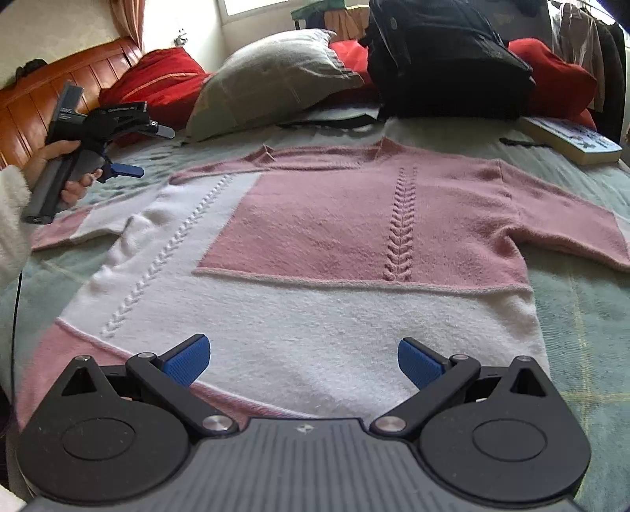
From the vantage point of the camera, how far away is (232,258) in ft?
0.843

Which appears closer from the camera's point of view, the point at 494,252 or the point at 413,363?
the point at 413,363

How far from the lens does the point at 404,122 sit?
487 mm

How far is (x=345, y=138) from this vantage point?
45.8cm

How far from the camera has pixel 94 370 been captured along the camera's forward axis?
2.73 inches

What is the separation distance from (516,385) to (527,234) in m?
0.192

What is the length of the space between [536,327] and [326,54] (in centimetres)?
74.5

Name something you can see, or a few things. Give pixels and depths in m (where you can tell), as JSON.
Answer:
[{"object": "black backpack", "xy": [445, 58], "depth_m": 0.368}, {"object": "wooden headboard", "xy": [47, 106]}, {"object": "grey pillow", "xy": [267, 79], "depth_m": 0.563}, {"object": "pale green blanket", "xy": [583, 314]}, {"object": "book", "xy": [571, 137]}]

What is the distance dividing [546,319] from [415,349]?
0.136 m

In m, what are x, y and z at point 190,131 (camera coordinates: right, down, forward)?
(-0.289, -0.350, 0.639)

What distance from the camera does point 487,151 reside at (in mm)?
356

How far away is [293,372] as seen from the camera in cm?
16.9

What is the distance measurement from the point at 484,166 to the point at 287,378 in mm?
326

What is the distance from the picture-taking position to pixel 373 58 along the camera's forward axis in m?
0.472

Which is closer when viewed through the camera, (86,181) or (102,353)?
(102,353)

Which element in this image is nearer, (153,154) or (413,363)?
(413,363)

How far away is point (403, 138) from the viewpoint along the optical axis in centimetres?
42.3

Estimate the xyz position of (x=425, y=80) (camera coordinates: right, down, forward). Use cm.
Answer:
(21.4, -34.0, 41.0)
